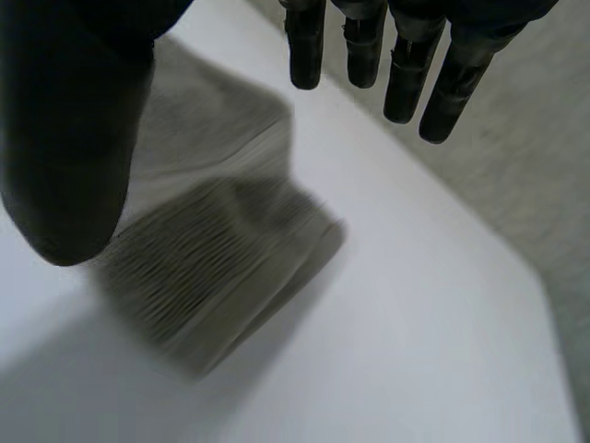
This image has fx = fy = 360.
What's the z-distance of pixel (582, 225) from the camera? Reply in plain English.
Pixel (582, 225) lies at roughly 22 in from the camera.
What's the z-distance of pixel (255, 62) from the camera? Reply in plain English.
Pixel (255, 62) lies at roughly 20 in from the camera.
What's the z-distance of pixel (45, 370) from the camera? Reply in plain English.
Pixel (45, 370) lies at roughly 6 in from the camera.
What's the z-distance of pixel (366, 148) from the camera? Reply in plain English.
Pixel (366, 148) lies at roughly 21 in from the camera.
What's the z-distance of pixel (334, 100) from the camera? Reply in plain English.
Pixel (334, 100) lies at roughly 23 in from the camera.
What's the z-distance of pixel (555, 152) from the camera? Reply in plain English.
Pixel (555, 152) lies at roughly 22 in from the camera.
